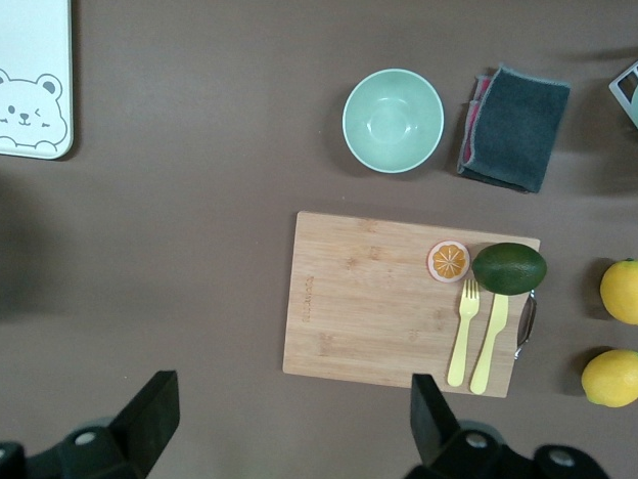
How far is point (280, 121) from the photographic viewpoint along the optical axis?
527 millimetres

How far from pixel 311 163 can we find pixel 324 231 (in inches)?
3.71

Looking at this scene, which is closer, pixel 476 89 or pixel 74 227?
pixel 476 89

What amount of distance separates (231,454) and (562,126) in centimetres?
67.6

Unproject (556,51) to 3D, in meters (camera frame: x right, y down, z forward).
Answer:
(0.302, -0.238, 0.493)

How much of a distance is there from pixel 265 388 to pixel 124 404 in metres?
0.225

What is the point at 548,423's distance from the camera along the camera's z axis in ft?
1.910

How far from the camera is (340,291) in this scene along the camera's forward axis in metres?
0.550

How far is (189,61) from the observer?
1.707 feet

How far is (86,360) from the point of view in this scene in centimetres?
60.5

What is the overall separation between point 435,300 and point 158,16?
20.71 inches

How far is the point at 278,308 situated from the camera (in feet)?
1.880

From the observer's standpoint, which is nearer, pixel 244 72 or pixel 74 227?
pixel 244 72

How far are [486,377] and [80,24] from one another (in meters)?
0.733

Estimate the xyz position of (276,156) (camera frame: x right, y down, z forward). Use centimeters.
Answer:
(-5.7, -11.3, 53.6)

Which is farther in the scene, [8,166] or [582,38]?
[8,166]

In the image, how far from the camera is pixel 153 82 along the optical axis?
52.8 centimetres

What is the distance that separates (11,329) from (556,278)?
80.4cm

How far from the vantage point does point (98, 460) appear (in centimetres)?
9.8

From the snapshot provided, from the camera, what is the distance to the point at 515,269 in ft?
1.547

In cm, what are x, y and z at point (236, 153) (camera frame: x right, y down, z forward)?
(-11.1, -11.7, 53.8)

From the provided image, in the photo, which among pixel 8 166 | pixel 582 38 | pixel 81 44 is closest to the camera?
pixel 582 38

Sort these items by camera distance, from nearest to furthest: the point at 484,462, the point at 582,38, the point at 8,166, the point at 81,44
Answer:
the point at 484,462
the point at 582,38
the point at 81,44
the point at 8,166
